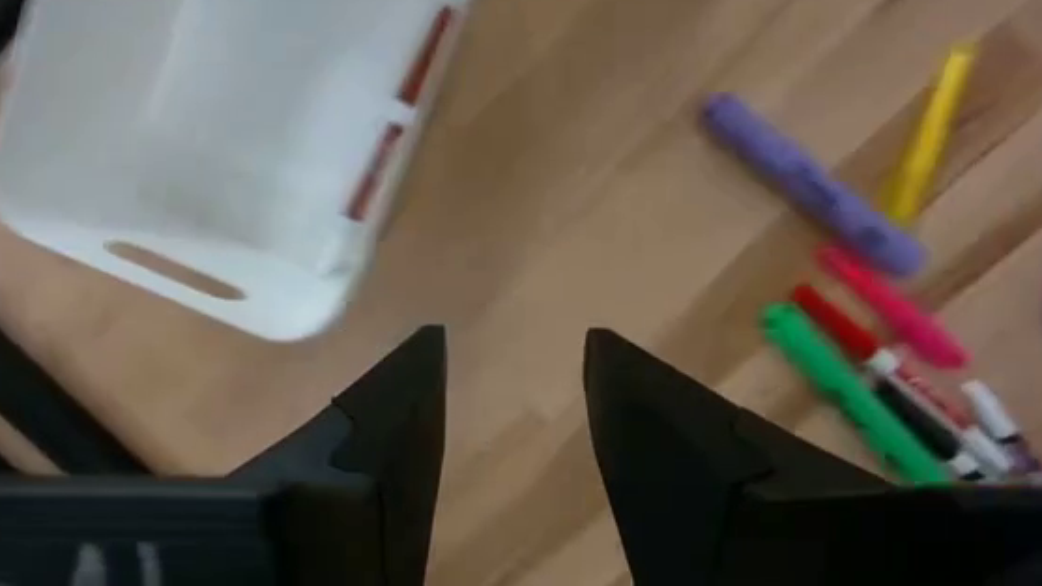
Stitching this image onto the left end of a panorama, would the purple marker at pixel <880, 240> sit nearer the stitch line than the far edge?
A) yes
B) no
A
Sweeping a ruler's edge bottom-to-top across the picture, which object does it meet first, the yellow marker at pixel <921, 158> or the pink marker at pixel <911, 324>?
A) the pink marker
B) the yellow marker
A
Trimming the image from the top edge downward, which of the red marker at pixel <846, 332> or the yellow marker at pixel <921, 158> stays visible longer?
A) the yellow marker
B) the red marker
B
